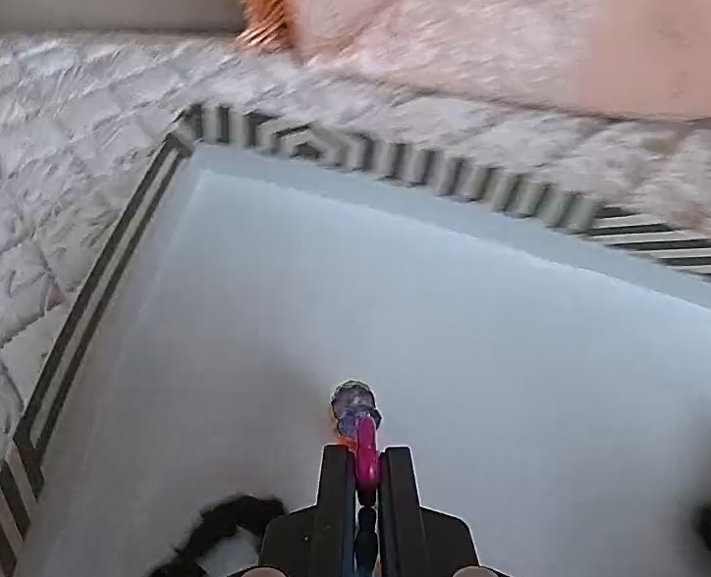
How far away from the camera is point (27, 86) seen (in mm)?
267

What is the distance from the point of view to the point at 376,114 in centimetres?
26.9

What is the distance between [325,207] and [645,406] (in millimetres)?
137

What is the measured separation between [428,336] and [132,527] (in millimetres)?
112

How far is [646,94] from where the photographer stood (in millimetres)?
268

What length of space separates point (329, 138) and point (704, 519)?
0.181 meters

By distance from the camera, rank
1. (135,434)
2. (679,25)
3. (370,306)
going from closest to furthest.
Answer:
1. (135,434)
2. (370,306)
3. (679,25)

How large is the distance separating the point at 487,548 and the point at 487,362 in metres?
0.062

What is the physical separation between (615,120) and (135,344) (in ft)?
0.845

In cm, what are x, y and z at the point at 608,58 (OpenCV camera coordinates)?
(12.0, -11.2, 25.8)

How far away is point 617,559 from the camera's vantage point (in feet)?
0.544

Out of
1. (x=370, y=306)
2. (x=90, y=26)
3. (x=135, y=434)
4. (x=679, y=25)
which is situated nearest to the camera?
(x=135, y=434)

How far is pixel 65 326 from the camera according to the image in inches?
5.87

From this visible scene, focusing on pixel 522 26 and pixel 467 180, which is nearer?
pixel 467 180

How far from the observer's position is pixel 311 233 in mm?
216

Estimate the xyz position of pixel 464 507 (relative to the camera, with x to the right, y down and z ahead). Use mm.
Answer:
(33, 65, 171)

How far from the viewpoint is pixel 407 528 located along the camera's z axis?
0.092m

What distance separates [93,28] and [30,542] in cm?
28.8

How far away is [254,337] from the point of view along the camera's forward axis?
0.193 meters

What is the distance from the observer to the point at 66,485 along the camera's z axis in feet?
0.511

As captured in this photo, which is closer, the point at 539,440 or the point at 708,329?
the point at 539,440

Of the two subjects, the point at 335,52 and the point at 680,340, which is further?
the point at 335,52

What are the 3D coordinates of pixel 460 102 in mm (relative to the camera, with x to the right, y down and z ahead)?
(50, -91, 282)
